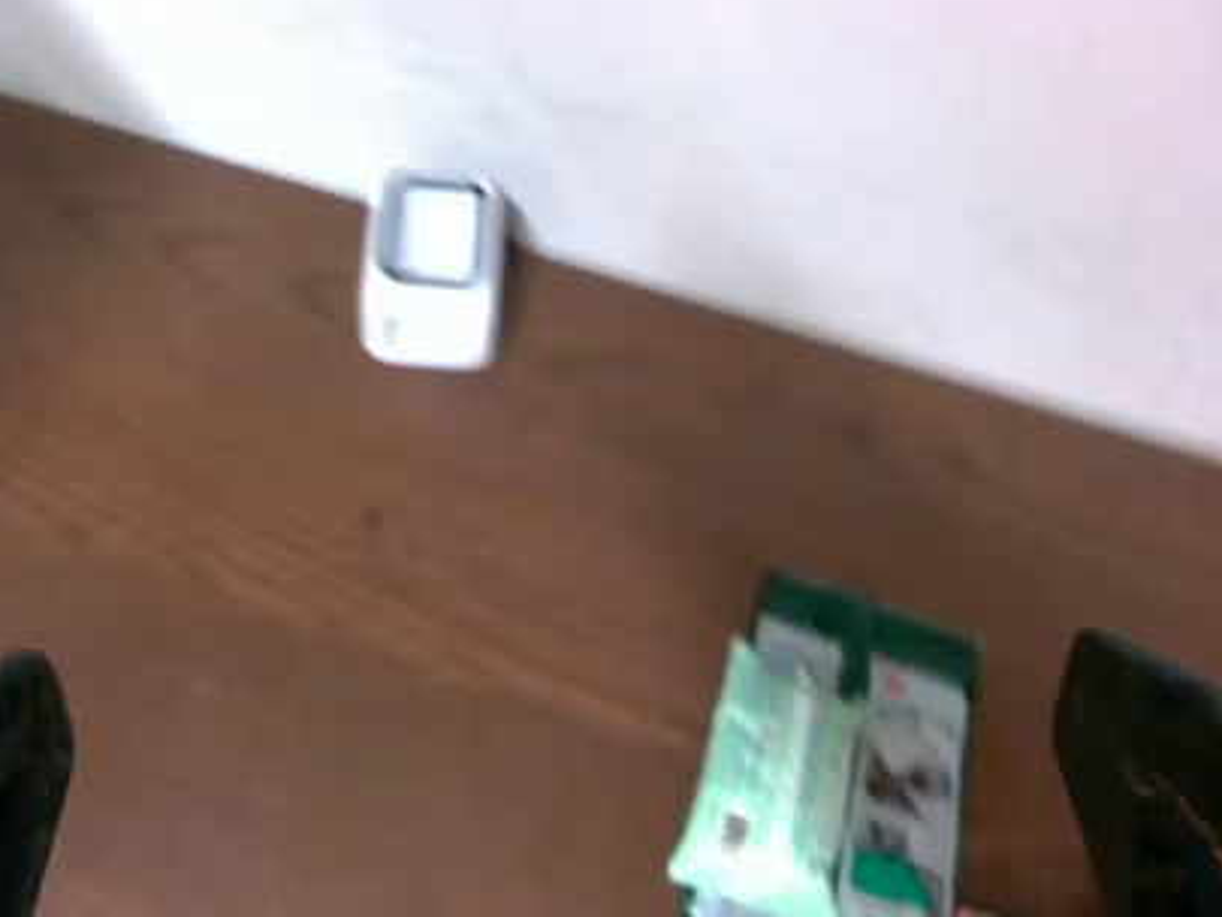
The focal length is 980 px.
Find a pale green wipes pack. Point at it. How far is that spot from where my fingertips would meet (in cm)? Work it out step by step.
Where the fingertips would meet: pixel (541, 729), depth: about 9.5 cm
Pale green wipes pack: pixel (755, 852), depth: about 50.2 cm
Forward = object depth - fingertip depth = 50.2 - 9.5 = 40.7 cm
Right of the fingertips: about 11.0 cm
Down from the fingertips: about 21.4 cm
Straight-line distance = sqrt(forward^2 + right^2 + down^2) = sqrt(40.7^2 + 11.0^2 + 21.4^2) = 47.3 cm
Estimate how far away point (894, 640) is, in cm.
60.3
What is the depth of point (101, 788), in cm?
51.8
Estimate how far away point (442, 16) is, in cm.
65.8
